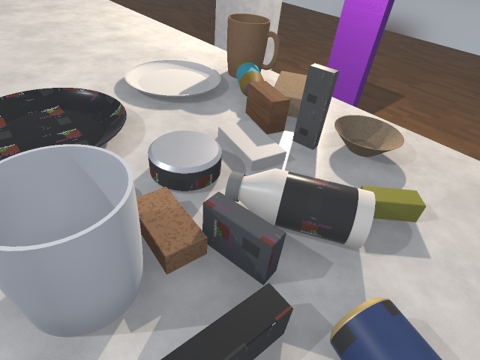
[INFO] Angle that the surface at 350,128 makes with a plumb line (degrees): 43
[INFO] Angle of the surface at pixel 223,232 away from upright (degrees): 0
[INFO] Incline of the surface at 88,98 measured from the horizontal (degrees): 36
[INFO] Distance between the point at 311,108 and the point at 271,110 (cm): 6
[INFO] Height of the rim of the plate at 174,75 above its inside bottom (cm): 1
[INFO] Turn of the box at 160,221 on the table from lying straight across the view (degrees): 53
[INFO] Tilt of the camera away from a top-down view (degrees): 51
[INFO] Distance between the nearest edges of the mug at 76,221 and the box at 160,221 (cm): 1
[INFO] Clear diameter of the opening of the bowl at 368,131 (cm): 9
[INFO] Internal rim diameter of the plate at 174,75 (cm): 17
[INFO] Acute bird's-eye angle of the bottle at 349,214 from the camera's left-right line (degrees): 16
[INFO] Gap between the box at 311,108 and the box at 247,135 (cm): 4
